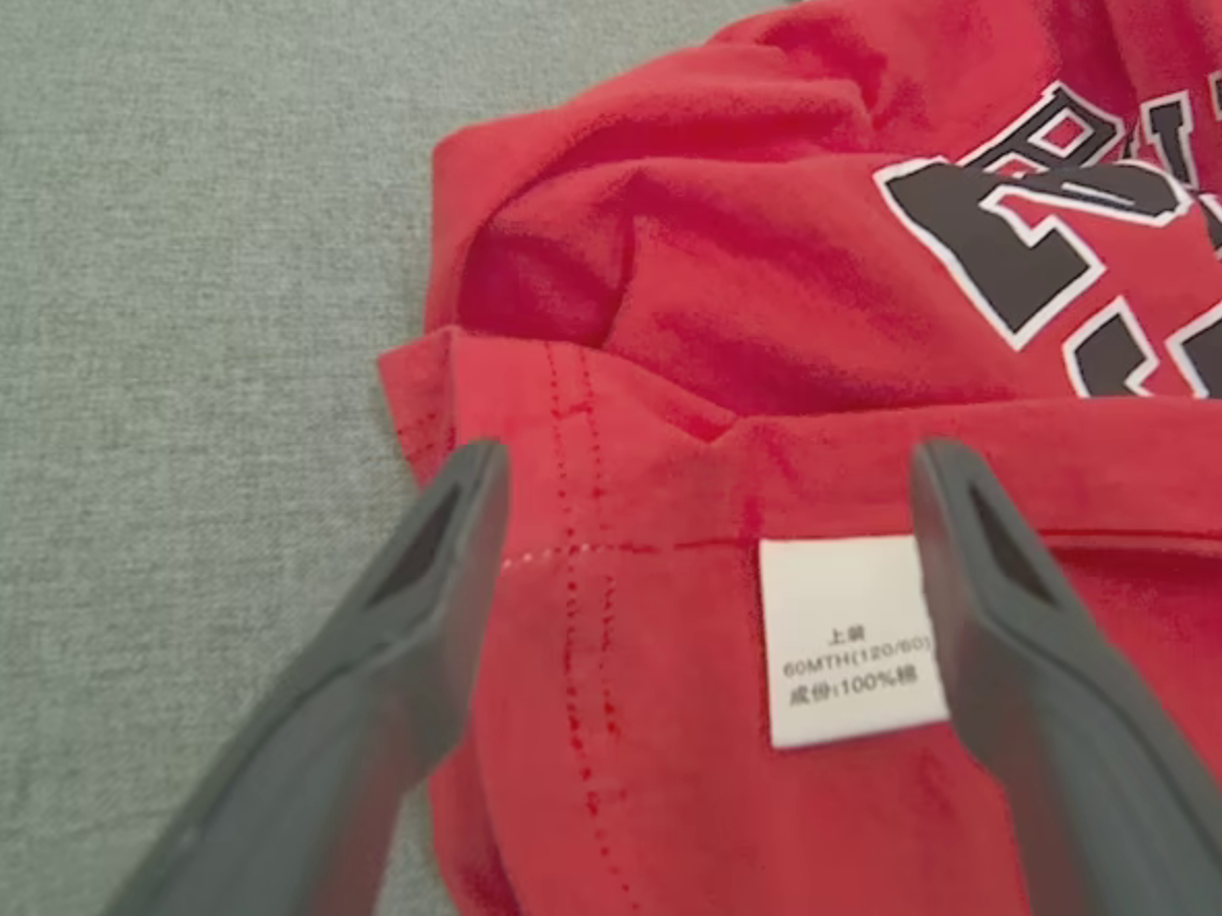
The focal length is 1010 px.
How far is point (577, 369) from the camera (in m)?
0.135
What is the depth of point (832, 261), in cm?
16.2
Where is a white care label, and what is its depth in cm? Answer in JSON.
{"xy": [850, 656], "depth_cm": 13.4}
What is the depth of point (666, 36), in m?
0.268
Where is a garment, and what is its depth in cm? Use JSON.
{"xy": [1043, 191], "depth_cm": 19.3}
